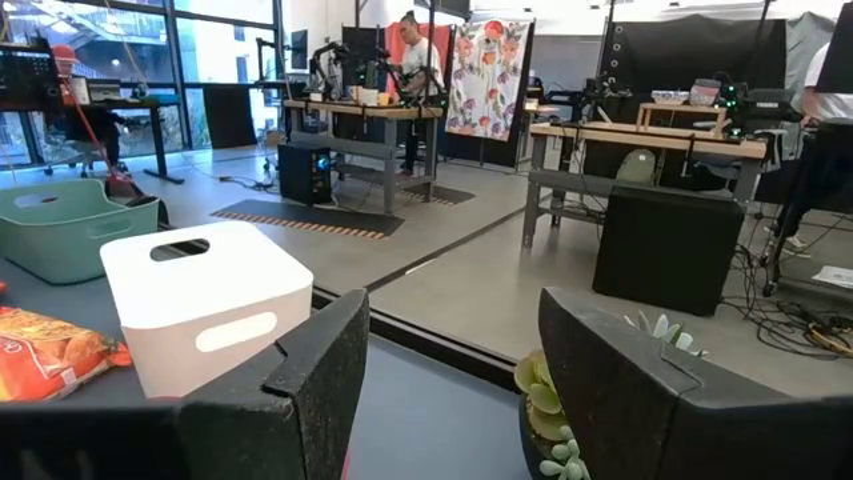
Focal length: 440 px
In the wrist view, how should the gripper be shifted to sit in line with the red-trimmed packet at pixel (55, 354)? Round it.

You'd go 30 cm to the left and 15 cm down.

remaining end effector advance to the red-trimmed packet at pixel (55, 354)? Round it.

Roughly 19 cm ahead of the tips.

